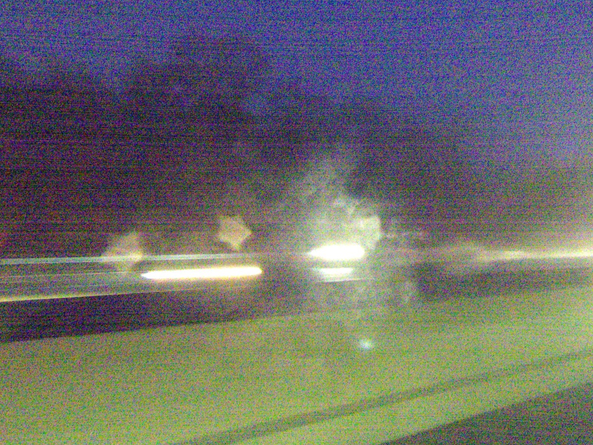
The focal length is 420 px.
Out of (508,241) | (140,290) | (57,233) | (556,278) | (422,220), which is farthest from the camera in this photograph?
(422,220)

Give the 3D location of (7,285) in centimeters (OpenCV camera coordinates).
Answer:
(-972, 207, 1524)

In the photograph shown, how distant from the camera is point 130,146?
3633 cm

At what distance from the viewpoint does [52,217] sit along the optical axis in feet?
103

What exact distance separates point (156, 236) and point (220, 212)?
6.30 meters

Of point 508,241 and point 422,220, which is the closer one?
point 508,241

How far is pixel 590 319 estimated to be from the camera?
4.20 meters

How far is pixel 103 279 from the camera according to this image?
1630 centimetres

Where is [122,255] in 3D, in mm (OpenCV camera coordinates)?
(-10642, 1962, 27113)

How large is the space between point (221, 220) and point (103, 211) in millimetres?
8679

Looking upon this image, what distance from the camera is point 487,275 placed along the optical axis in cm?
672

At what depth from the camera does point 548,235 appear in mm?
53951

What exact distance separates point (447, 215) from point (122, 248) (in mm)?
40421

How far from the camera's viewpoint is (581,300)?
13.8 feet

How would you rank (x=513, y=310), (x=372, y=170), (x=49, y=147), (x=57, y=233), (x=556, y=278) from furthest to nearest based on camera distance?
1. (x=372, y=170)
2. (x=49, y=147)
3. (x=57, y=233)
4. (x=556, y=278)
5. (x=513, y=310)

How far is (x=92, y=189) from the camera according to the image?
36061 millimetres

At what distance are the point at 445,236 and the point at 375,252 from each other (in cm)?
3340

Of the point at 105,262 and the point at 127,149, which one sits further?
the point at 127,149

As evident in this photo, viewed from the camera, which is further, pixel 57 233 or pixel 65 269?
pixel 57 233

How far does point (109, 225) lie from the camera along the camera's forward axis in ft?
105

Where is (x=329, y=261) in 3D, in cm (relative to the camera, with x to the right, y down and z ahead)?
(105, 120, 1324)

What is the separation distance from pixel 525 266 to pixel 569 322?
133 inches

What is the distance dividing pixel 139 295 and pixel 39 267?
80.5 ft
